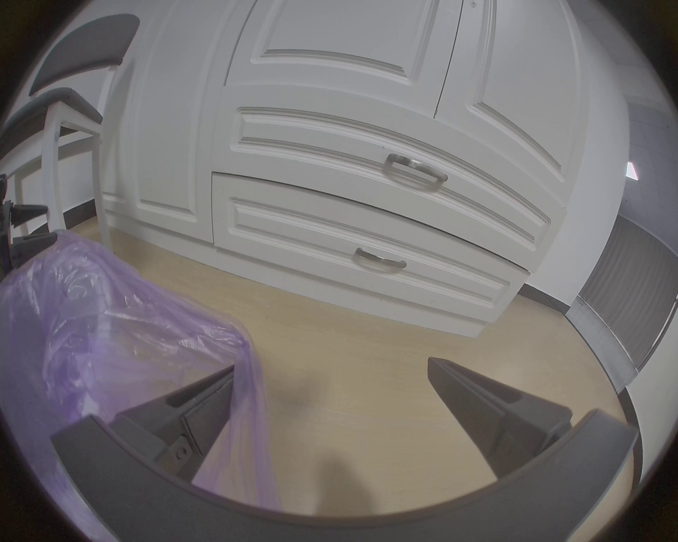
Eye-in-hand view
Which is further off, the point at column 421, row 250 or the point at column 435, row 139? Reply in plain English.
Answer:
The point at column 421, row 250 sits farther back.
Which is further off, the point at column 328, row 292 or the point at column 423, row 141? Reply in plain English.
Answer:
The point at column 328, row 292 sits farther back.
Which is further off, the point at column 336, row 209 or the point at column 237, row 291? Reply in plain English.
Answer:
The point at column 237, row 291 sits farther back.
More than 33 in between the camera and the point at column 326, row 281? Write 1 for yes and 0 for no.
Answer:
0
Tell me the distance between the point at column 328, row 292 and the point at column 237, row 291. (Unit: inches) Reply in plain English.
Answer:
Somewhere around 9.0 in.
